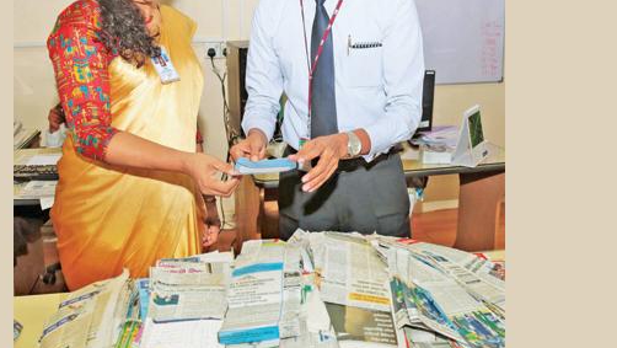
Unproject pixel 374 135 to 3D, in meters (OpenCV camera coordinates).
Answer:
(0.19, -0.11, 2.10)

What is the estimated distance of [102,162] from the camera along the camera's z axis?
2.06 meters

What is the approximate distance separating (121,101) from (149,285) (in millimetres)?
692

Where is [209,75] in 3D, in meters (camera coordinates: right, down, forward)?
(-0.50, -0.50, 3.59)

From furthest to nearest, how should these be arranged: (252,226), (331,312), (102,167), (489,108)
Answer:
(489,108) > (252,226) > (102,167) > (331,312)

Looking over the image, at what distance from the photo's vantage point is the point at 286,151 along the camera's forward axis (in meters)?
2.47

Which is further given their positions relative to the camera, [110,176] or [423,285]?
[110,176]

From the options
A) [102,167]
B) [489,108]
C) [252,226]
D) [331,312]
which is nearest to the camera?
[331,312]

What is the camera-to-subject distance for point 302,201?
2.31m

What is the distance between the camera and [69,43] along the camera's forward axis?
6.08 ft

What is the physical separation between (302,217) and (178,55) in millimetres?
641

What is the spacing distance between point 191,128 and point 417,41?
728 mm

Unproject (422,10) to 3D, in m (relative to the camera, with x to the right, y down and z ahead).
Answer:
(0.63, -0.90, 3.99)

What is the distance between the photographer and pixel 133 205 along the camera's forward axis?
2139 mm

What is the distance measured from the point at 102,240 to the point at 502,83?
2.86 m

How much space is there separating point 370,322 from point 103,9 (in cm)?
113

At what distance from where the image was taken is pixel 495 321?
4.75 feet

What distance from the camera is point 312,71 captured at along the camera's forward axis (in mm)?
2223

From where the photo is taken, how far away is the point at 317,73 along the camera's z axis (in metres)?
2.22

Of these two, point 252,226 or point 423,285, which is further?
point 252,226

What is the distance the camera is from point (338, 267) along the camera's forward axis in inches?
60.9

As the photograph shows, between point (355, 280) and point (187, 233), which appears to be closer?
point (355, 280)

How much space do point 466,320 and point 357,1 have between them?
1.12 m
